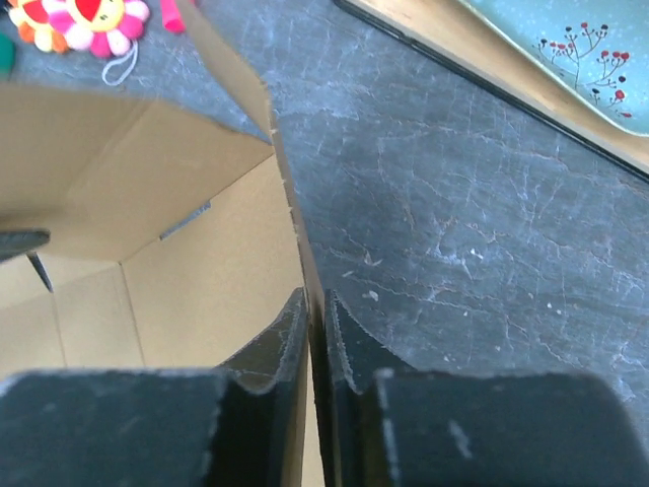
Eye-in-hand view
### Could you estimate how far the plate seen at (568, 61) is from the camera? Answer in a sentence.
The distance between the lens and the plate seen at (568, 61) is 25.6cm.

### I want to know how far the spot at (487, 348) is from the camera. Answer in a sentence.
Looking through the camera, the spot at (487, 348) is about 26.3cm away.

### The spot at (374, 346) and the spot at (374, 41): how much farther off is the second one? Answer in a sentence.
Along the optical axis, the spot at (374, 41) is offset behind the spot at (374, 346) by 20.6cm.

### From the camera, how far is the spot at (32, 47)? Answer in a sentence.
The z-distance from the camera to the spot at (32, 47) is 32.7cm.

